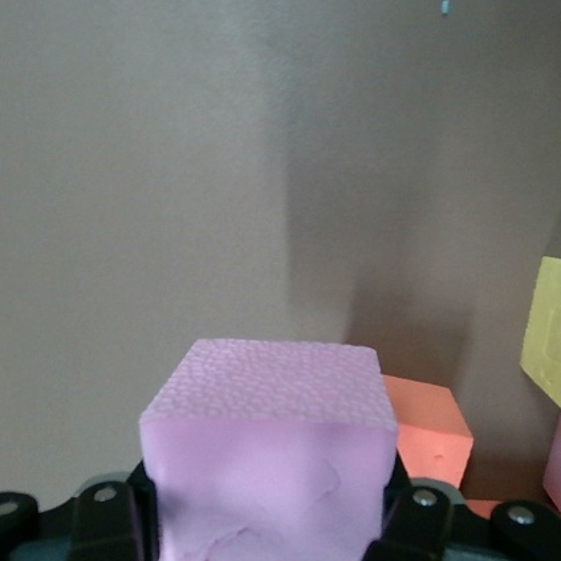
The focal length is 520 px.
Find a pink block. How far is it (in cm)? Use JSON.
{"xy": [269, 438], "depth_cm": 11.4}
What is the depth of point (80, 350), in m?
0.281
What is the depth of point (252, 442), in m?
0.114
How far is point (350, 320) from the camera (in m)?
0.267
